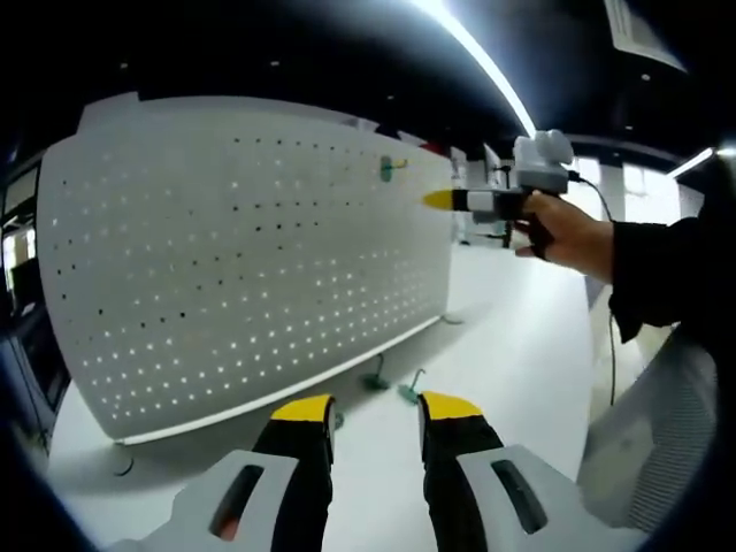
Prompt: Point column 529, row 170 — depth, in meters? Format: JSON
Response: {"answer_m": 0.202}

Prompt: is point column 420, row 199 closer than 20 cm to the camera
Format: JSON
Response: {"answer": false}

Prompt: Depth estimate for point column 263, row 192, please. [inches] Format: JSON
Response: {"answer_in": 9.6}

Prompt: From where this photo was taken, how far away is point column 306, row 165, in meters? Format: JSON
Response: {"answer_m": 0.272}

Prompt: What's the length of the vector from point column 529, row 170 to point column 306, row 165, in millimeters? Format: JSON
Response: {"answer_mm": 260}

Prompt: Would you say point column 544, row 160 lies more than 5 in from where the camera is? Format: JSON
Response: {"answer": true}

